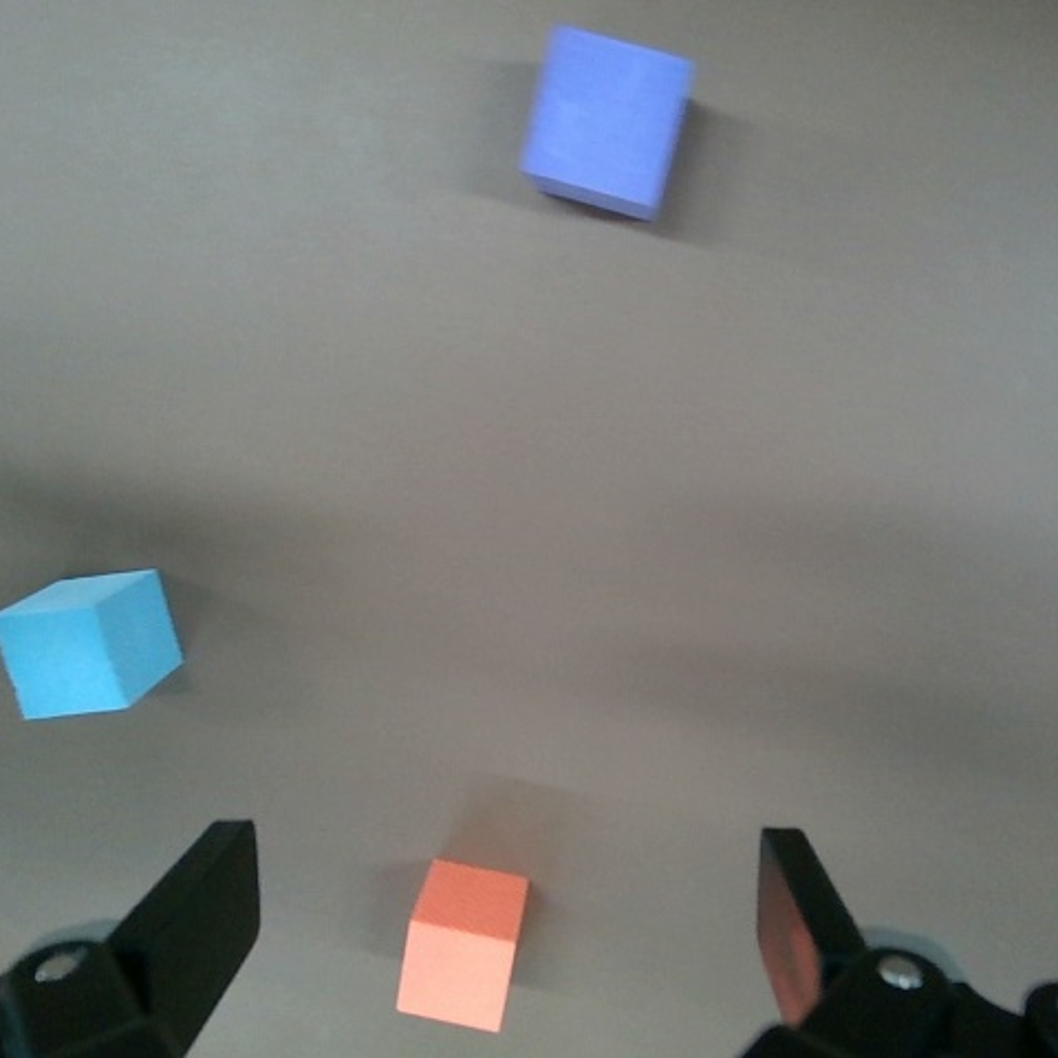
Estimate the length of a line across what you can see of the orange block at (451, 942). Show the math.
Real size: about 6.2 cm
Endpoints: (405, 933), (513, 955)
Size in the image = sqrt((513 - 405)^2 + (955 - 933)^2) = 110 px
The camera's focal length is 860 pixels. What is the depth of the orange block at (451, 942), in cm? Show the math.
Distance from the camera = focal length * real size / size in the image = 860 * 6.2 / 110 = 48.5 cm
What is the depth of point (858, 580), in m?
0.461
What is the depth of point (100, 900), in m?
0.548
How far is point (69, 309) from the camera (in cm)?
45.2
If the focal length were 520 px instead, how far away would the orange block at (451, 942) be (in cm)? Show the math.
Distance from the camera = focal length * real size / size in the image = 520 * 6.2 / 110 = 29.3 cm
